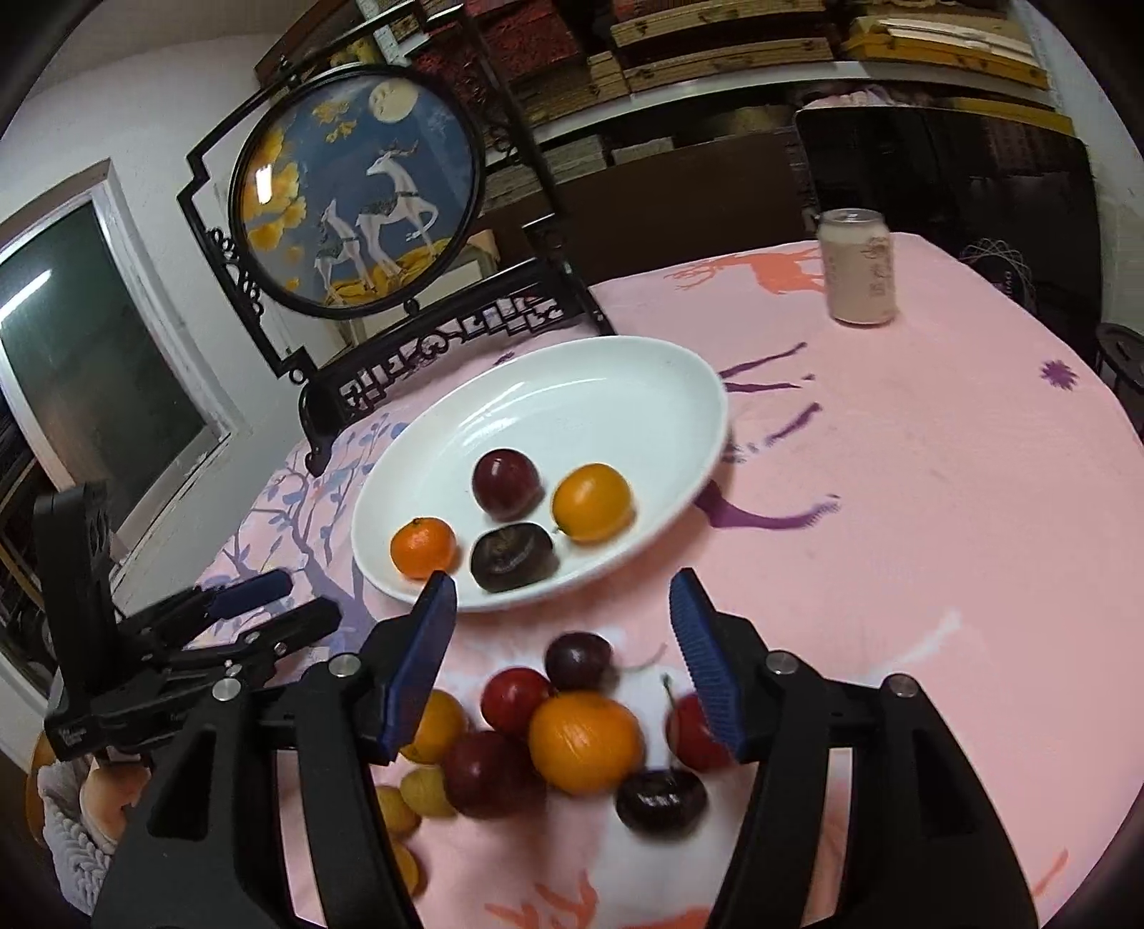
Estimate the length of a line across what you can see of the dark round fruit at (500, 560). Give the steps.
Actual size ~ 4.4 cm
Opposite edges: (470, 571), (553, 543)
Size in the image = sqrt((553 - 470)**2 + (571 - 543)**2) = 88 px
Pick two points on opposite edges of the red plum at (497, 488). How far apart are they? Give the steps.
Actual size ~ 4.0 cm
Opposite edges: (475, 499), (536, 469)
Size in the image = sqrt((536 - 475)**2 + (499 - 469)**2) = 68 px
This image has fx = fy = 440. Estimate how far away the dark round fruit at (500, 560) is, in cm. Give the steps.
Distance from the camera = focal length * actual size / size in the image = 440 * 4.4 / 88 = 22.0 cm
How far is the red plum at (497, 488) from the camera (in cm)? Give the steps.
Distance from the camera = focal length * actual size / size in the image = 440 * 4.0 / 68 = 25.9 cm
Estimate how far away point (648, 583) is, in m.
0.201
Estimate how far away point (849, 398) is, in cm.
23.3
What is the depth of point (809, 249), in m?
0.437
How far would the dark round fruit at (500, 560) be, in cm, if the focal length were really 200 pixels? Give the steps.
Distance from the camera = focal length * actual size / size in the image = 200 * 4.4 / 88 = 10.0 cm
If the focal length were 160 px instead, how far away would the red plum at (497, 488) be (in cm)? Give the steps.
Distance from the camera = focal length * actual size / size in the image = 160 * 4.0 / 68 = 9.4 cm
